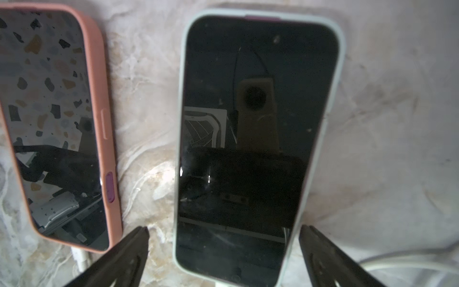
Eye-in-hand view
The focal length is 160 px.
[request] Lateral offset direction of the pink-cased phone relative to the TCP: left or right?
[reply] Aligning the TCP with the pink-cased phone requires a shift to the left.
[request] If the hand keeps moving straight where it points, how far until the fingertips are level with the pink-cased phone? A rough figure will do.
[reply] Projected onto the approach axis, the distance from the fingertips to the pink-cased phone comes to 3 centimeters.
